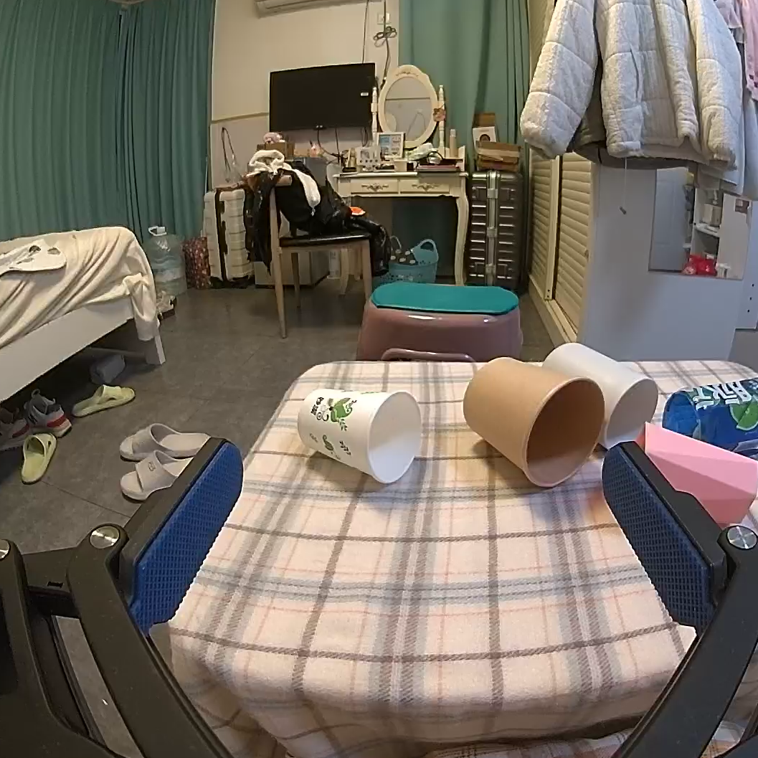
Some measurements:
(1) Need to know the nearer one: the teal seat or the brown paper cup @ (563, 414).
Solution: brown paper cup
(2) Along whichever side is longest, how long is the white cup @ (371, 434), in m?
Solution: 0.099
(3) will need to grip the white cup @ (371, 434), how wide is it
Report lengths in m.
Solution: 0.057
